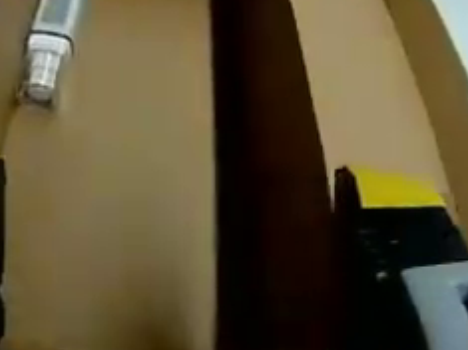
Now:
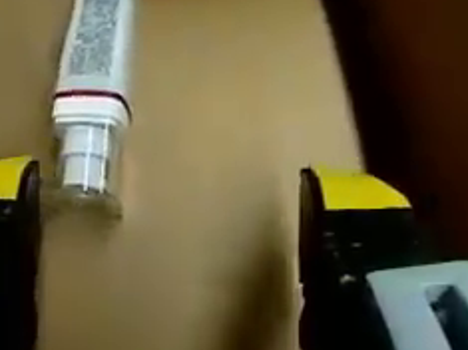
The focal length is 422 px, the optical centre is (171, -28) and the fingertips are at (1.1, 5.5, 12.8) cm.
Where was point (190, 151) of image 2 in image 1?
[108, 83]
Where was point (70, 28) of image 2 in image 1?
out of view
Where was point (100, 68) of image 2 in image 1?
[60, 20]
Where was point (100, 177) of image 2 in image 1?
[51, 82]
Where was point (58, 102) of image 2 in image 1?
[32, 37]
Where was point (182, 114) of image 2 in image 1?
[107, 59]
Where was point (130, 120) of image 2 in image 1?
[73, 55]
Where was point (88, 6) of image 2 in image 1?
out of view
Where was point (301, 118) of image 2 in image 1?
[181, 81]
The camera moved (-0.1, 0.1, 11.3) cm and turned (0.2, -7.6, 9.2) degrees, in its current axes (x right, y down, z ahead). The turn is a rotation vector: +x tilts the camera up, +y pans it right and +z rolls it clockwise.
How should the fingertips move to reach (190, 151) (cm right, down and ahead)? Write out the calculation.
Same point in image 1: (108, 83)
Lens distortion: too large to triangulate
Depth ≈ 15.7 cm
Right of the camera ≈ 0.8 cm
Down from the camera ≈ 7.2 cm
Offset = (right, down, depth) − fingertips = (0.8, 7.2, 15.7) − (1.1, 5.5, 12.8) = (-0.3, 1.7, 2.9) cm
Between the fingers? no
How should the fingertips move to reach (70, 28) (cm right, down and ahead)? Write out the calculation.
Same point in image 1: out of view, so can't triangulate
Depth ≈ 18.4 cm
Right of the camera = (x − centre x) × depth / focal length = (70 − 171) × 18.4 / 422 = -4.4 cm
Down from the camera = (y − centre y) × depth / focal length = (28 − (-28)) × 18.4 / 422 = 2.4 cm
Offset = (right, down, depth) − fingertips = (-4.4, 2.4, 18.4) − (1.1, 5.5, 12.8) = (-5.5, -3.1, 5.6) cm
Between the fingers? no
